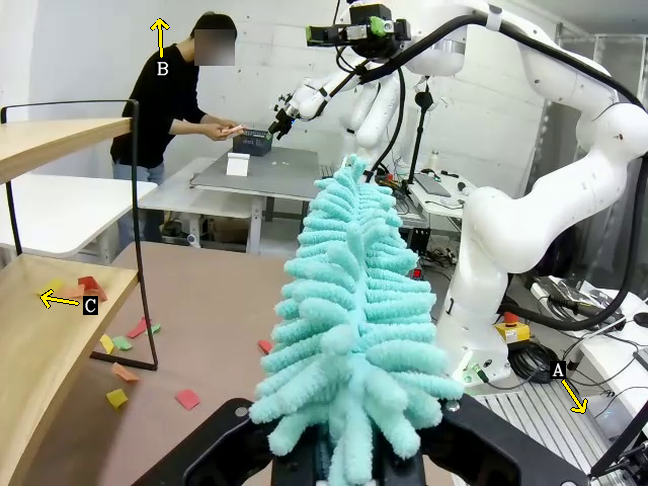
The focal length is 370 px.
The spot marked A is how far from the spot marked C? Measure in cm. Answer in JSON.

{"answer_cm": 102.2}

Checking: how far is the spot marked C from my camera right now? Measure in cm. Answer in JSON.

{"answer_cm": 31.2}

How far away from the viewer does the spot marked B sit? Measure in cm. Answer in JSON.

{"answer_cm": 224.6}

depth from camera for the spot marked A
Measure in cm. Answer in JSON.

{"answer_cm": 64.4}

